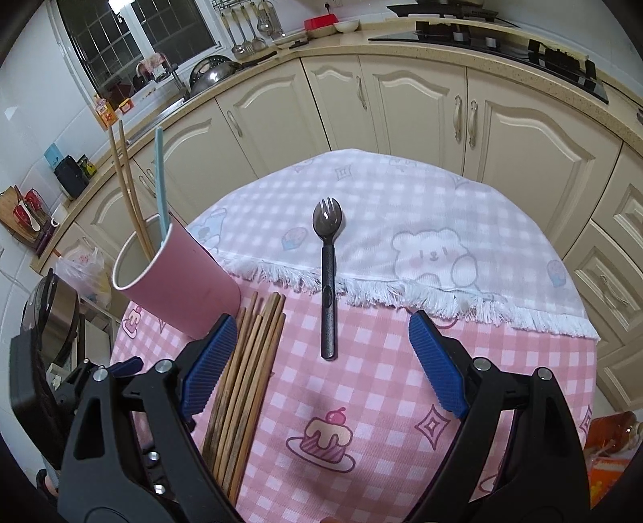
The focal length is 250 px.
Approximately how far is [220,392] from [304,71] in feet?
4.06

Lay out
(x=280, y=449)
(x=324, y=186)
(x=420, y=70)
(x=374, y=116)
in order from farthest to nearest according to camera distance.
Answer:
(x=374, y=116), (x=420, y=70), (x=324, y=186), (x=280, y=449)

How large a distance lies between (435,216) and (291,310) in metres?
0.17

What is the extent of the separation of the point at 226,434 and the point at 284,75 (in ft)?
4.02

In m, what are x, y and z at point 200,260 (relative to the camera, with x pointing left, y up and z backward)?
(0.106, -0.011, -0.195)

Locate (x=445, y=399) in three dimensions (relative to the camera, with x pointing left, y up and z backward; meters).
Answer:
(-0.044, -0.055, -0.070)

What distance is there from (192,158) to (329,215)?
37.80 inches

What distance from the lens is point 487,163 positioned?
0.54m

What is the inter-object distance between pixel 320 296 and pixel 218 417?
0.476 feet

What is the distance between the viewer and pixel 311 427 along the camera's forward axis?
0.15 metres

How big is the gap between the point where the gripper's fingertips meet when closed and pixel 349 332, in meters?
0.07

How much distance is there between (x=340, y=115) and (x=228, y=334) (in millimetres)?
1116

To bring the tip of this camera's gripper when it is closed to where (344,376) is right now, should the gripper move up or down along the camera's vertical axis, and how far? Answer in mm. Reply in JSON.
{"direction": "down", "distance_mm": 62}

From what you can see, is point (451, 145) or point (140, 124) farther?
point (140, 124)

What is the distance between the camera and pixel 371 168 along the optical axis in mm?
301

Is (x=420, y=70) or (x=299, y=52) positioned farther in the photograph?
(x=299, y=52)

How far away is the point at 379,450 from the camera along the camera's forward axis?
12.9 cm

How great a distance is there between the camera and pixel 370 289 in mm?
204

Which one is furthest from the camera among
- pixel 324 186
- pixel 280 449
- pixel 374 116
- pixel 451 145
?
pixel 374 116

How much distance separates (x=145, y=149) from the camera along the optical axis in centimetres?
77.6

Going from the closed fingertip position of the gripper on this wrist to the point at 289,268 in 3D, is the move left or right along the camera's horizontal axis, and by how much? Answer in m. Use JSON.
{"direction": "left", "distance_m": 0.035}

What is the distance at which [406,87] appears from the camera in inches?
23.85

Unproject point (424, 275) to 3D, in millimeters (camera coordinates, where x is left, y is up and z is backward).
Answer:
(-84, -23, -197)

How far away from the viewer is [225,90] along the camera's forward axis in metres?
0.83

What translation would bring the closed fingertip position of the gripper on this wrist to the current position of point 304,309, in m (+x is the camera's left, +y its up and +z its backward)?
(0.019, -0.018, -0.087)

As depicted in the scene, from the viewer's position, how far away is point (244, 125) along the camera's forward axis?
3.223 feet

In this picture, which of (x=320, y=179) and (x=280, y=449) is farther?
(x=320, y=179)
